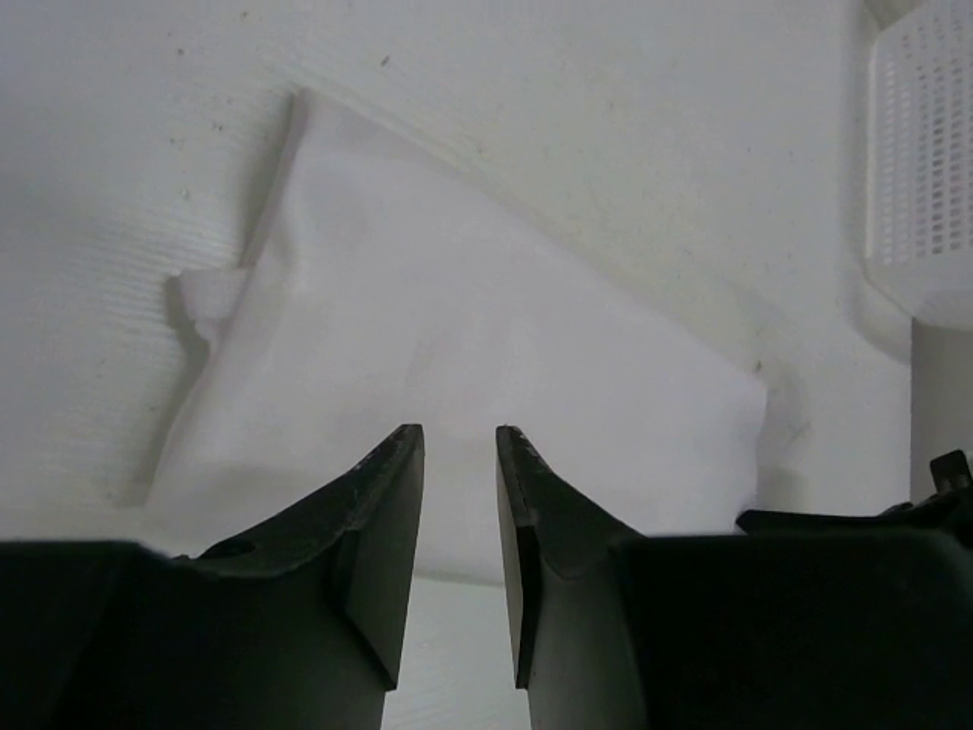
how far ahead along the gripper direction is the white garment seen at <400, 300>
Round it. The gripper's remaining advance to be level with the white garment seen at <400, 300> is 0.09 metres.
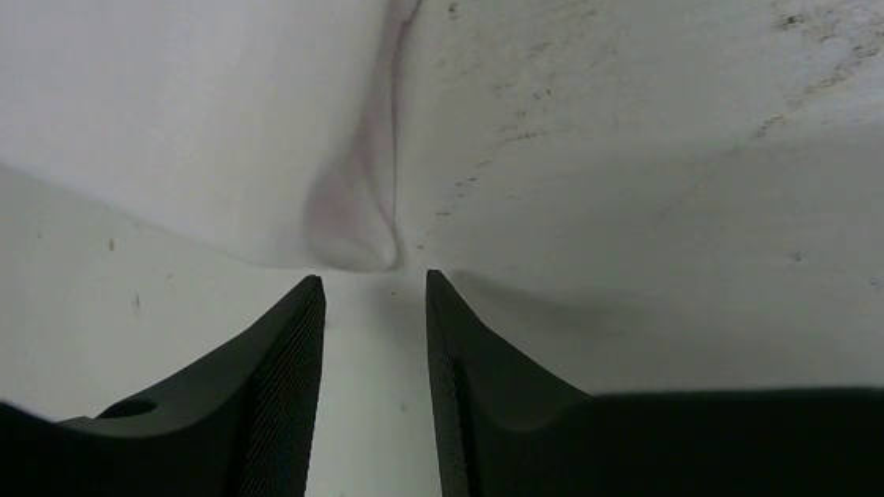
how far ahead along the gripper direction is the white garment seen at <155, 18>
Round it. The gripper's remaining advance to be level with the white garment seen at <155, 18> is 0.11 metres.
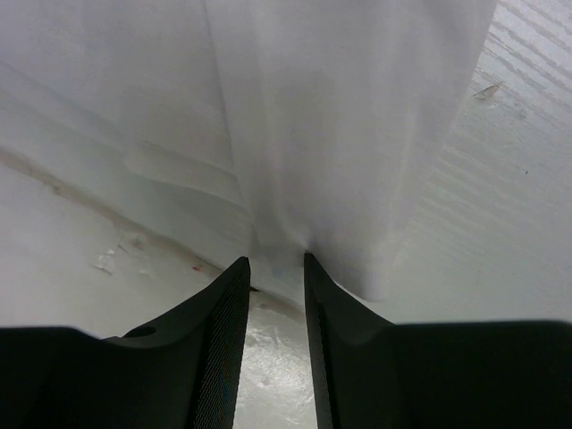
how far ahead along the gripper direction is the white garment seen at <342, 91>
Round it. The gripper's remaining advance to be level with the white garment seen at <342, 91> is 0.03 metres.
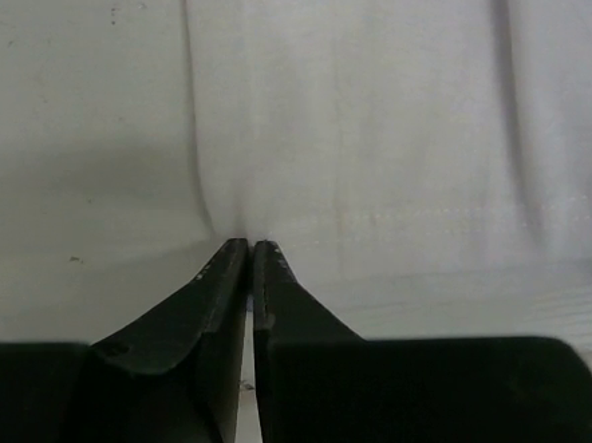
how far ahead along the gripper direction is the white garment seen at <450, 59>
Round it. The gripper's remaining advance to be level with the white garment seen at <450, 59> is 0.04 metres.
